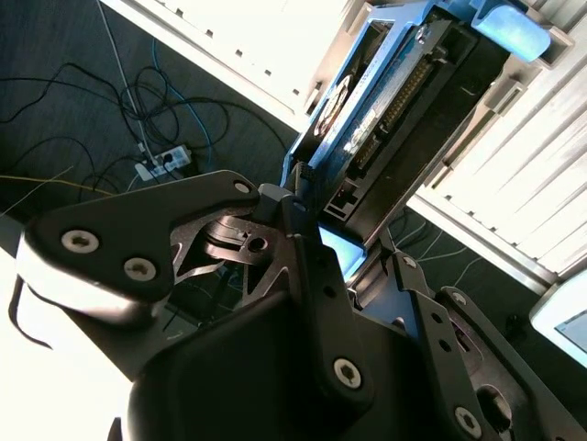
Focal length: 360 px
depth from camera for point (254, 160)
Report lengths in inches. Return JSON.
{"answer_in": 54.7}
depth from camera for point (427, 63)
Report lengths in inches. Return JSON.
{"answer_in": 4.5}
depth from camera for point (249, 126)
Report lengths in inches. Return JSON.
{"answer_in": 52.3}
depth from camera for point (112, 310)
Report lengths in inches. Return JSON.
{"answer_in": 2.6}
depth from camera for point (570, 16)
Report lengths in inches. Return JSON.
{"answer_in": 14.3}
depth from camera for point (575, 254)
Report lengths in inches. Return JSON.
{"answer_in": 19.2}
